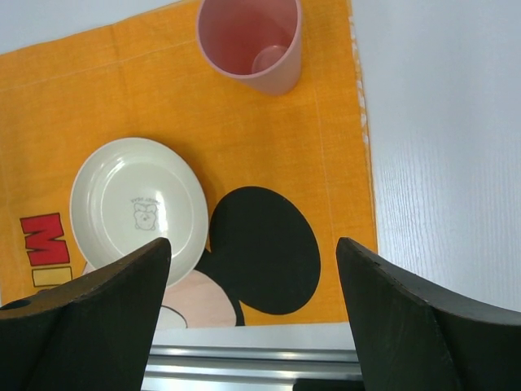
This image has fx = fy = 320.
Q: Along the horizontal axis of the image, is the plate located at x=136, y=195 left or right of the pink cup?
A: left
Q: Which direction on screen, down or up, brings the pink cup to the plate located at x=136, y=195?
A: down
